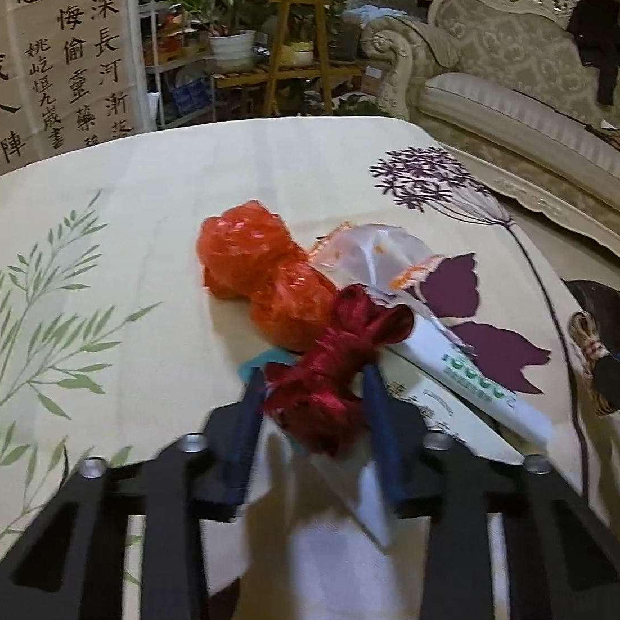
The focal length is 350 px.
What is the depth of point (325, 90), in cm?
108.4
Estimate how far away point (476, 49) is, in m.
1.417
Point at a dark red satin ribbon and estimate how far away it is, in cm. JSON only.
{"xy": [310, 400], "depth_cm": 10.8}
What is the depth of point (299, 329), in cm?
13.5
